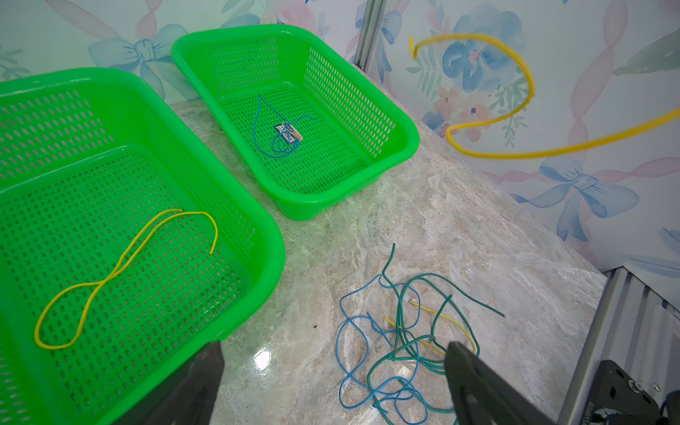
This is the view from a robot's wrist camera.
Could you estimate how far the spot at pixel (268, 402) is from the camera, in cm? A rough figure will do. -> 24
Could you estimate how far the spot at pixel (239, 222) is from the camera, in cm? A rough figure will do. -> 27
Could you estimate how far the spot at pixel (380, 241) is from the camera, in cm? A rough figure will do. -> 37
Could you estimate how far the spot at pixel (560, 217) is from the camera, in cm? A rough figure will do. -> 47
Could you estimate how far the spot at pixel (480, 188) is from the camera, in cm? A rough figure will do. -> 48
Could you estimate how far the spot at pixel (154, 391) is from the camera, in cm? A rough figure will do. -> 7
